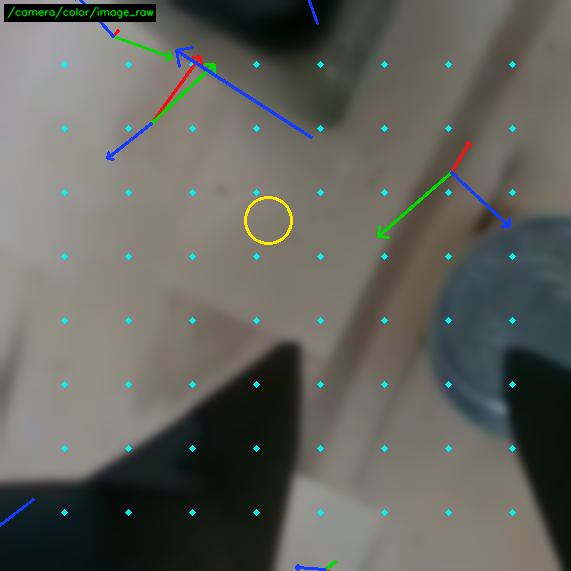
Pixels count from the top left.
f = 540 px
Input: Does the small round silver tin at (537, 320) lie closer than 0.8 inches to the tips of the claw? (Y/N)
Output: N.
